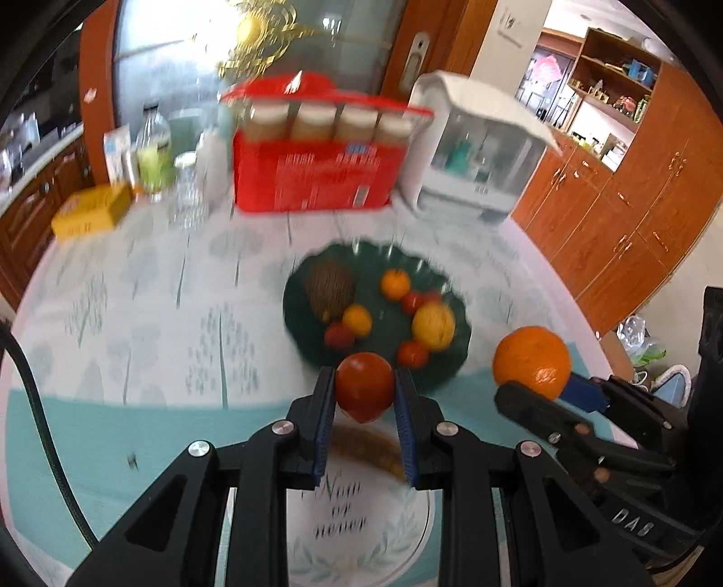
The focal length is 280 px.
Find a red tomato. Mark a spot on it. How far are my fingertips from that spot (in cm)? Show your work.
Where the fingertips would meet: pixel (359, 378), depth ≈ 13.1 cm
Red tomato: pixel (364, 386), depth ≈ 10.8 cm
Forward = object depth − fingertip depth = 10.8 − 13.1 = -2.3 cm
Right of the fingertips ≈ 0.2 cm
Down from the fingertips ≈ -0.2 cm
Total distance = √(forward² + right² + down²) = √((-2.3)² + 0.2² + (-0.2)²) = 2.3 cm
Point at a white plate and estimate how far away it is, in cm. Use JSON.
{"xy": [362, 519], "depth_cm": 20.8}
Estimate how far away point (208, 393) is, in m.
0.250
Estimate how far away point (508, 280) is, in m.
0.483
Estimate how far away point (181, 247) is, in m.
0.359
